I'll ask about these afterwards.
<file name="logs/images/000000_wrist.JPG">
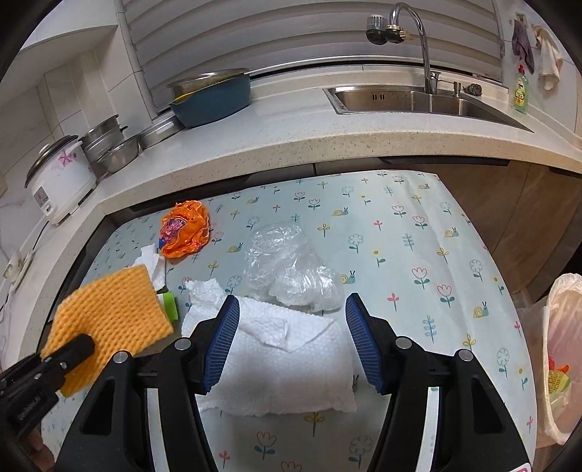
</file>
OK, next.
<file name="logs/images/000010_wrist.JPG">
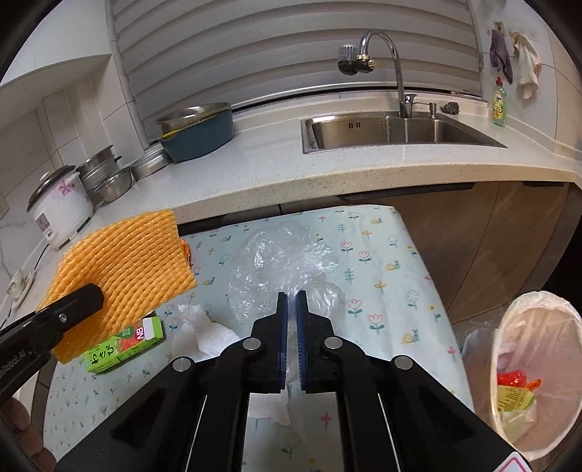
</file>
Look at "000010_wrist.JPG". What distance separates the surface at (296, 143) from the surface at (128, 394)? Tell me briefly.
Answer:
About 58.4 cm apart.
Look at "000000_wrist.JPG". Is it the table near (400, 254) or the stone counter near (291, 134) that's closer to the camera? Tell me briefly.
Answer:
The table is the nearer one.
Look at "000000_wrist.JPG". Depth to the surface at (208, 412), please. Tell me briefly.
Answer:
About 13.7 cm from the camera.
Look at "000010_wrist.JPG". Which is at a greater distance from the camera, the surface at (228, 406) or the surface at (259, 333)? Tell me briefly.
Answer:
I'd go with the surface at (259, 333).
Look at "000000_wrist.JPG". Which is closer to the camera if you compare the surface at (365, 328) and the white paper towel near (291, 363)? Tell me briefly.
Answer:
It's the surface at (365, 328).
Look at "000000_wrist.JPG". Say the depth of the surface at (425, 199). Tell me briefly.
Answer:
Around 25.7 cm.
